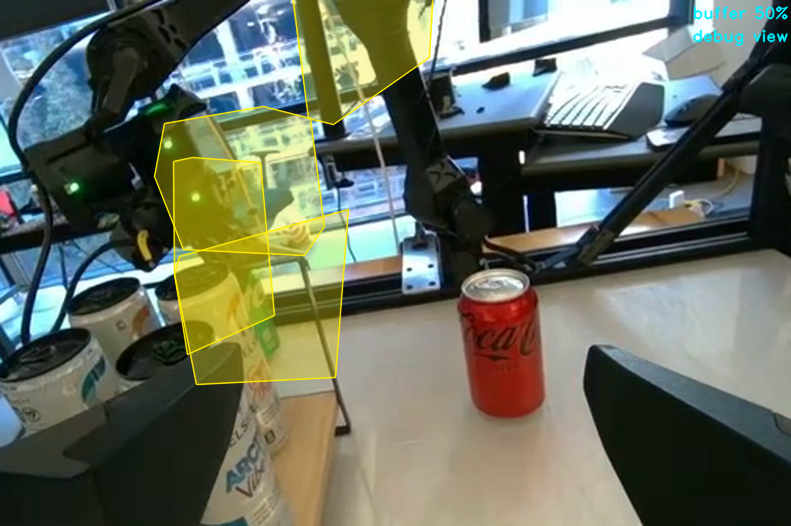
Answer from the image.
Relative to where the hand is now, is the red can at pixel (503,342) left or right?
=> Right
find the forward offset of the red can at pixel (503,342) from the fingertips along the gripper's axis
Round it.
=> 27cm
